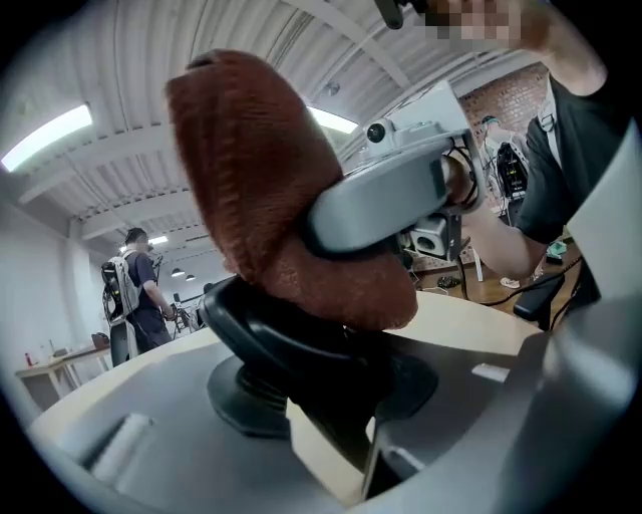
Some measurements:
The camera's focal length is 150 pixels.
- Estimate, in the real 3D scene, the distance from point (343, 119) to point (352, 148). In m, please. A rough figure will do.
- 1.03 meters.
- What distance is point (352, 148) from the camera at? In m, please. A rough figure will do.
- 2.50 meters.
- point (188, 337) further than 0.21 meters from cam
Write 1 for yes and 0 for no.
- 1
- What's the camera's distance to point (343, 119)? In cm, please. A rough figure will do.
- 157 centimeters.
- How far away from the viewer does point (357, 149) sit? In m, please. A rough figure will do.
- 2.51 meters.
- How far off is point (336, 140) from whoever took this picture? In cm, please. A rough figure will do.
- 267 centimeters.
